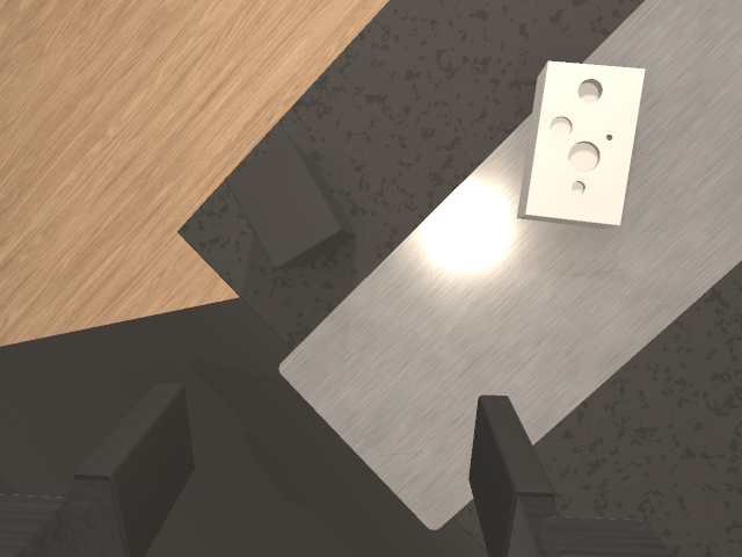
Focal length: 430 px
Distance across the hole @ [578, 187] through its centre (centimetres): 1 cm
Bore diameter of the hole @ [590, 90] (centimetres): 2 cm
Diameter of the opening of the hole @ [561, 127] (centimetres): 2 cm
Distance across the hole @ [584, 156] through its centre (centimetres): 3 cm
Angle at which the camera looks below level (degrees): 84 degrees
